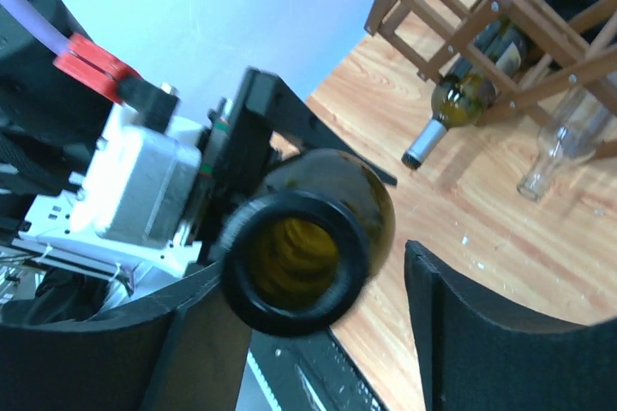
Input: Determine if the green bottle at (455, 98) is positioned left of the end effector. (yes/no)
Output: No
Input: Where along the depth axis is the green bottle at (455, 98), counting from the camera, in meters? A rough figure will do. Tell me briefly.
Output: Roughly 0.49 metres from the viewpoint.
